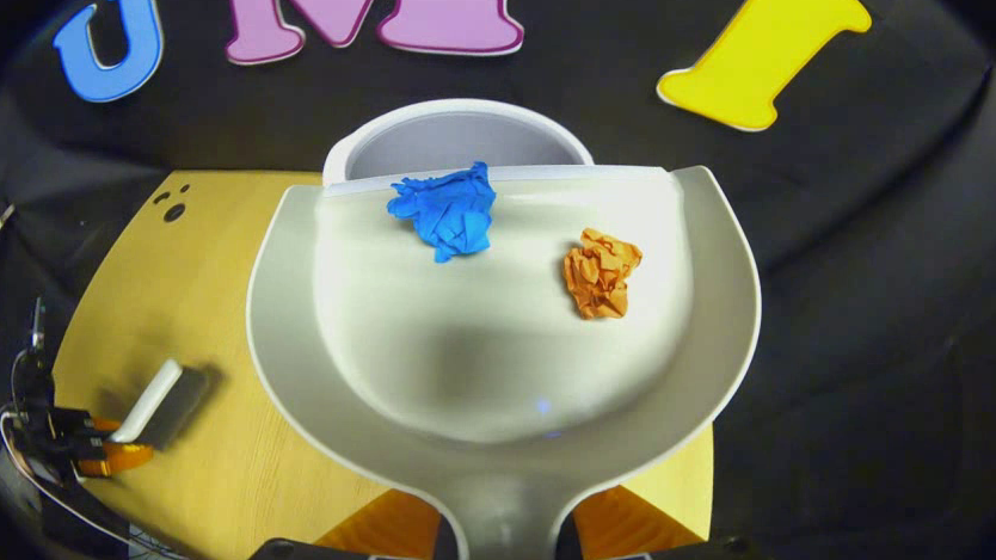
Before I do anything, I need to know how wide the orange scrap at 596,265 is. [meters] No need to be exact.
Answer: 0.03 m
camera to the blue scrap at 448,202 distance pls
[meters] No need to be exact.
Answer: 0.17 m
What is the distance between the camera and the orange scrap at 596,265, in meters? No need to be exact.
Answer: 0.16 m
